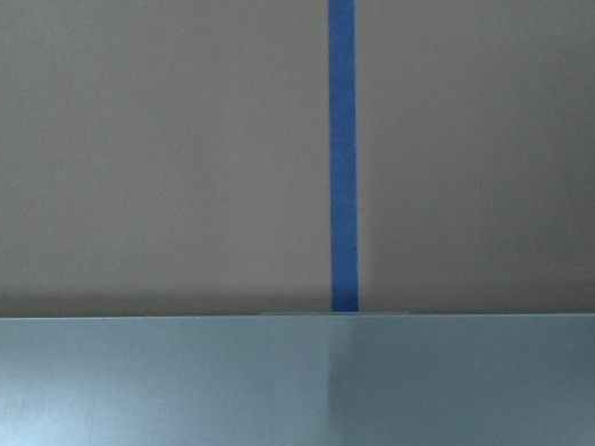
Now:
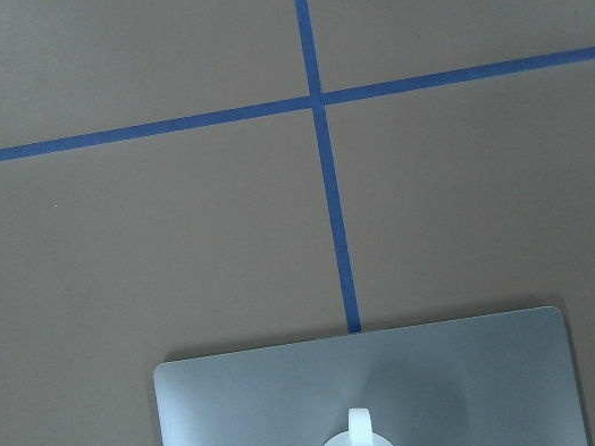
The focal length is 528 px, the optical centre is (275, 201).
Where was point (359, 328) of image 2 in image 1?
[354, 302]
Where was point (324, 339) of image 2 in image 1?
[278, 316]
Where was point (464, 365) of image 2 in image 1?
[559, 411]
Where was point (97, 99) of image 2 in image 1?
out of view
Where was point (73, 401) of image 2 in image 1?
out of view
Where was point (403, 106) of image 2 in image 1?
out of view
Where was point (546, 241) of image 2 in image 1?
out of view
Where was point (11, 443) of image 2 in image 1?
out of view
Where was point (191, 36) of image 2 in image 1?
out of view
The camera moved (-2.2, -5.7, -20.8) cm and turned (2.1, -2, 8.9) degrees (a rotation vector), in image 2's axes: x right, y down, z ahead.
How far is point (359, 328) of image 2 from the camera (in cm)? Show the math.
Same point in image 1: (354, 302)
Lens distortion: small
Corrected for the turn = (354, 302) rotated by (-2.1, 2, -8.9) degrees = (390, 308)
Parallax in x = 390 - 359 = 31 px
Pixels from centre = 390 - 275 = 115 px
Depth = (focal length * move right - pixels from centre * move ahead) / parallax = (528 * (-2.2) - 115 * (-20.8)) / 31 = (-1161.6 - (-2392)) / 31 = 1230.4 / 31 = 39.7 cm
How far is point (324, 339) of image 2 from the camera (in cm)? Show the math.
Same point in image 1: (278, 316)
Lens distortion: small
Corrected for the turn = (278, 316) rotated by (-2.1, 2, -8.9) degrees = (316, 333)
Parallax in x = 316 - 324 = -8 px, too small to triangulate
Depth by eye: about 39.6 cm
